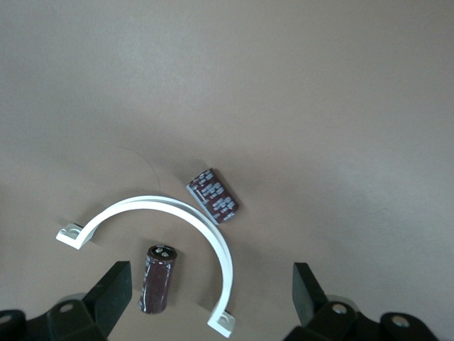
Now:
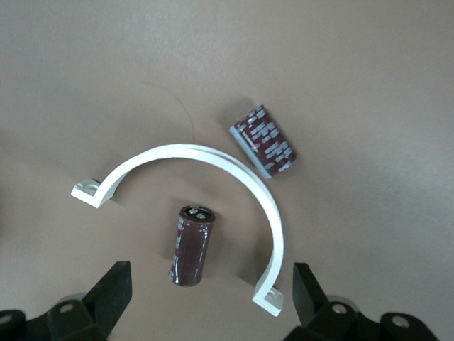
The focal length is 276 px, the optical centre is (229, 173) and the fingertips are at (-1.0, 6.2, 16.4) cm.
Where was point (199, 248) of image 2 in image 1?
[163, 281]
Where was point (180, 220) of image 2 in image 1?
[147, 258]
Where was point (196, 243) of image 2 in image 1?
[160, 277]
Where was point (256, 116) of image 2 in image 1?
[205, 178]
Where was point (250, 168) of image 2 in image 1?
[204, 215]
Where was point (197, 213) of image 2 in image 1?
[162, 252]
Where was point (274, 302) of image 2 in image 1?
[226, 325]
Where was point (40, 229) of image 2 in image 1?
[25, 268]
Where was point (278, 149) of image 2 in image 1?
[223, 203]
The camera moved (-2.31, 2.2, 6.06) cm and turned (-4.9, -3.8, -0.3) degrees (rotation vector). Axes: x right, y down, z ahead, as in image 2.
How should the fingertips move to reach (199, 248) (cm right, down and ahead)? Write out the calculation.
Match in image 1: (163, 281)
Lens distortion: small
Corrected for the turn = (163, 281) rotated by (4.9, 3.8, 0.3) degrees = (183, 253)
Disparity in x = 183 - 199 = -16 px
Pixels from centre = 183 - 229 = -46 px
Depth = (focal length * move right - pixels from centre * move ahead) / disparity = (276 * (-2.31) - (-46) * 6.06) / (-16) = (-637.56 - (-278.76)) / (-16) = -358.8 / (-16) = 22.4 cm
Right of the camera = (x - centre x) * depth / focal length = (199 - 229) * 22.4 / 276 = -2.4 cm
Down from the camera = (y - centre y) * depth / focal length = (248 - 173) * 22.4 / 276 = 6.1 cm
Offset = (right, down, depth) - fingertips = (-2.4, 6.1, 22.4) - (-1.0, 6.2, 16.4) = (-1.4, -0.1, 6.0) cm
Between the fingers? no
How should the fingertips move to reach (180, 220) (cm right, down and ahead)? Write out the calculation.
Match in image 1: (147, 258)
Lens distortion: small
Corrected for the turn = (147, 258) rotated by (4.9, 3.8, 0.3) degrees = (168, 231)
Disparity in x = 168 - 180 = -12 px
Pixels from centre = 168 - 229 = -61 px
Depth = (focal length * move right - pixels from centre * move ahead) / disparity = (276 * (-2.31) - (-61) * 6.06) / (-12) = (-637.56 - (-369.66)) / (-12) = -267.9 / (-12) = 22.3 cm
Right of the camera = (x - centre x) * depth / focal length = (180 - 229) * 22.3 / 276 = -4.0 cm
Down from the camera = (y - centre y) * depth / focal length = (220 - 173) * 22.3 / 276 = 3.8 cm
Offset = (right, down, depth) - fingertips = (-4.0, 3.8, 22.3) - (-1.0, 6.2, 16.4) = (-3.0, -2.4, 5.9) cm
Between the fingers? no
